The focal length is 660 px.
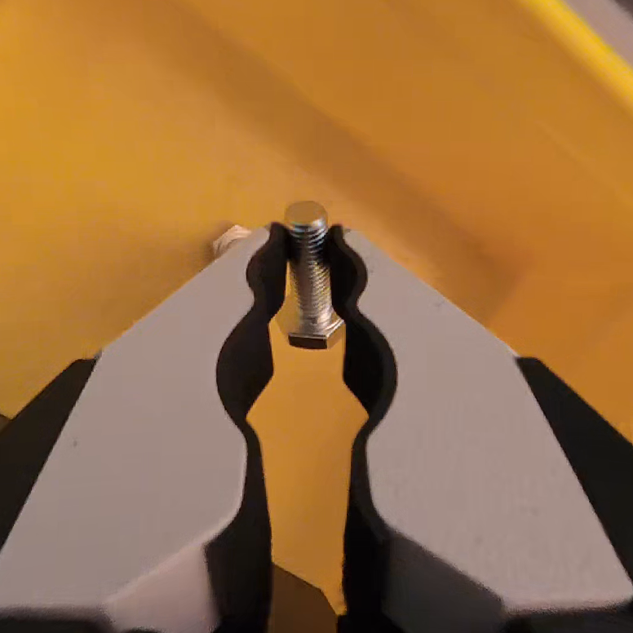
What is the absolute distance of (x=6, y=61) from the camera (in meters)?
0.183

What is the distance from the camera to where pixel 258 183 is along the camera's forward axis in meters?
0.206

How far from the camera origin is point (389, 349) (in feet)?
0.319

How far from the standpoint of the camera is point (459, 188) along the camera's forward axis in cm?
19.8

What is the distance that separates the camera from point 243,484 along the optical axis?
7.7 centimetres

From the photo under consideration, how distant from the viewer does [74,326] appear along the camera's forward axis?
0.646 ft

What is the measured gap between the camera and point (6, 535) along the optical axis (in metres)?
0.072

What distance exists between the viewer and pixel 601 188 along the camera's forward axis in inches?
5.95
